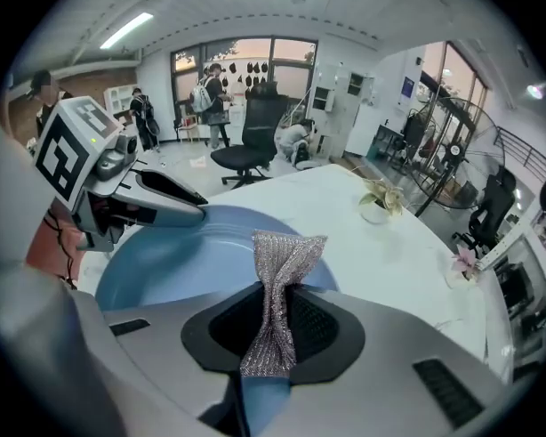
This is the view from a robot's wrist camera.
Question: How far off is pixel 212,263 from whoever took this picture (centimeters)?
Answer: 15.1 centimetres

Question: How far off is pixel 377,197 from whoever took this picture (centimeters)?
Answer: 19.3 centimetres

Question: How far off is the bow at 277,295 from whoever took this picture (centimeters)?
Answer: 9.6 centimetres

